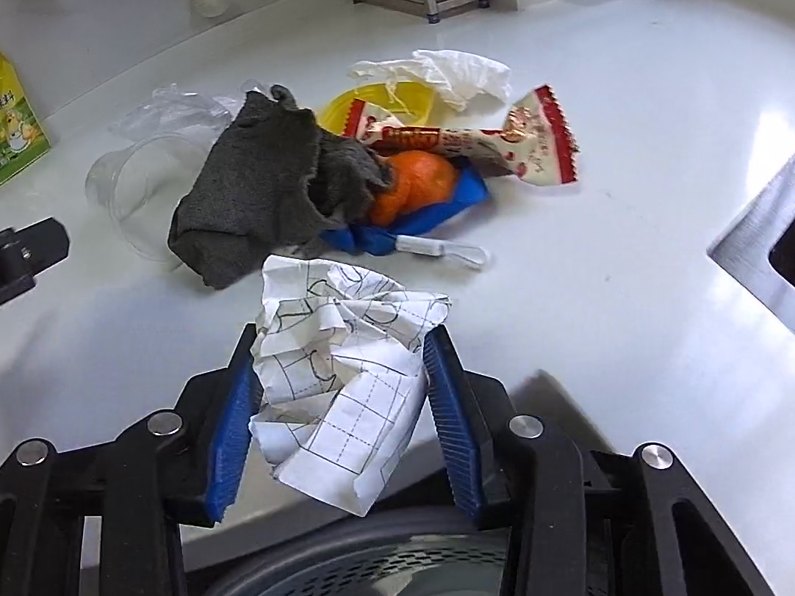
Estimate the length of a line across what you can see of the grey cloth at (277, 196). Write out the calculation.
True span ≈ 9.3 cm
Opposite edges: (213, 287), (325, 130)
Apparent span = √((325 − 213)² + (287 − 130)²) = 193 px
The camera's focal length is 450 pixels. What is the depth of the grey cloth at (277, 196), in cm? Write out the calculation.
Depth = focal length × true span / apparent span = 450 × 9.3 / 193 = 21.7 cm
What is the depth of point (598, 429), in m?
0.12
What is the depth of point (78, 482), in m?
0.06
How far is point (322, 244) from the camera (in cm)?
22.1
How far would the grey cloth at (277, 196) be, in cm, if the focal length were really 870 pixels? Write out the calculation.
Depth = focal length × true span / apparent span = 870 × 9.3 / 193 = 41.9 cm
